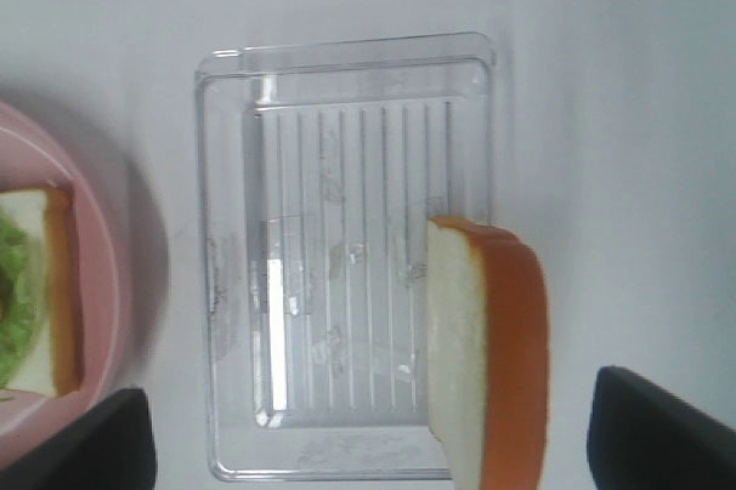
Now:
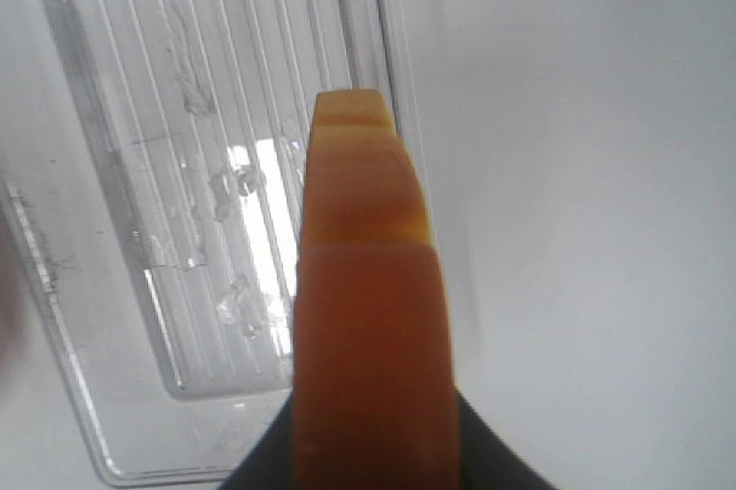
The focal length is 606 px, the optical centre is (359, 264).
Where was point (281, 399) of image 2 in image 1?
[352, 432]
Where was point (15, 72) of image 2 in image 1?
[204, 156]
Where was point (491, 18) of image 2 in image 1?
[548, 167]
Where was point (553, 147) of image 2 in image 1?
[584, 260]
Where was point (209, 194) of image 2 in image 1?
[326, 260]
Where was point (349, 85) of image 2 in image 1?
[443, 197]
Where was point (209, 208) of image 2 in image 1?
[324, 270]
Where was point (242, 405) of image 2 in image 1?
[315, 435]
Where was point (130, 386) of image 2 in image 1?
[227, 407]
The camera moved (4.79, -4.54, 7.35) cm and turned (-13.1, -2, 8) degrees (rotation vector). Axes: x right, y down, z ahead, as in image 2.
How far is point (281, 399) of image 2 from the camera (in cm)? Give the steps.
Match in image 1: (352, 432)
Lens distortion: small
Without the rotation = (352, 432) rotated by (13.1, 2, -8) degrees = (386, 288)
Disparity in y = 288 - 399 = -111 px
Pixels from centre = 288 - 264 = 24 px
Depth = (focal length * move down - pixels from centre * move ahead) / disparity = (606 * (-4.54) - 24 * 7.35) / (-111) = (-2751.24 - 176.4) / (-111) = -2927.64 / (-111) = 26.4 cm
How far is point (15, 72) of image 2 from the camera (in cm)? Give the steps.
Match in image 1: (204, 156)
Lens distortion: small
Without the rotation = (204, 156) rotated by (13.1, 2, -8) degrees = (193, 30)
Disparity in x = 193 - 15 = 178 px
Pixels from centre = 193 - 359 = -166 px
Depth = (focal length * move right - pixels from centre * move ahead) / disparity = (606 * 4.79 - (-166) * 7.35) / 178 = (2902.74 - (-1220.1)) / 178 = 4122.84 / 178 = 23.2 cm
